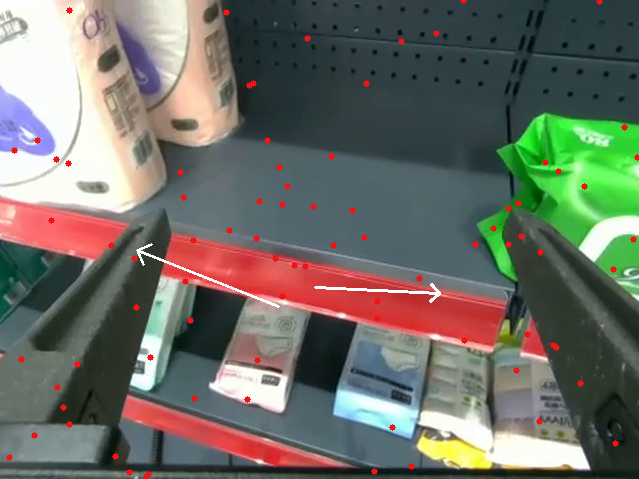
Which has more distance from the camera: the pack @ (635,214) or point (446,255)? point (446,255)
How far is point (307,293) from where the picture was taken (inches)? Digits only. 13.1
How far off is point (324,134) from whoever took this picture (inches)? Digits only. 17.7
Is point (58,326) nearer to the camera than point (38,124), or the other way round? point (58,326)
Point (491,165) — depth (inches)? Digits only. 16.3
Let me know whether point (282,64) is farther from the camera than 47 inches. No.
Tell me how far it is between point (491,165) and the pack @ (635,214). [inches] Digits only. 7.5
